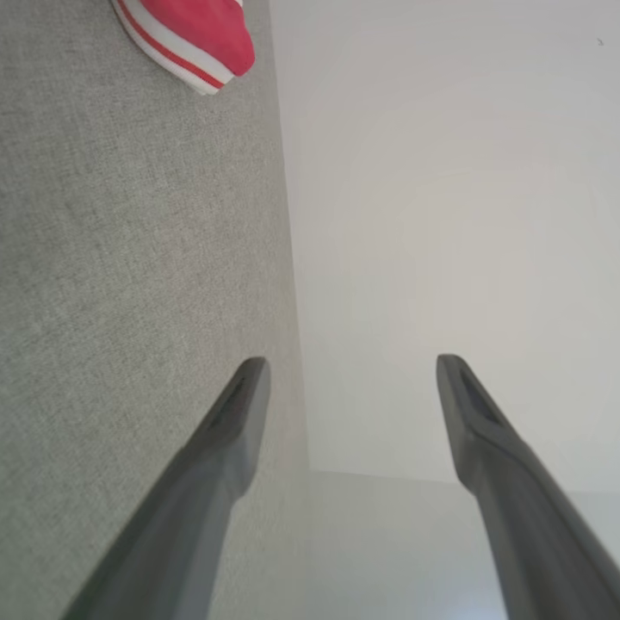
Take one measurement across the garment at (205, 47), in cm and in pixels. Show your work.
Real span ≈ 4.9 cm
Edges: (138, 47), (253, 47)
Apparent span = 253 − 138 = 115 px
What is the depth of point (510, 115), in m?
0.460
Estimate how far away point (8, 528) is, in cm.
12.7
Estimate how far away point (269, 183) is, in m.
0.326
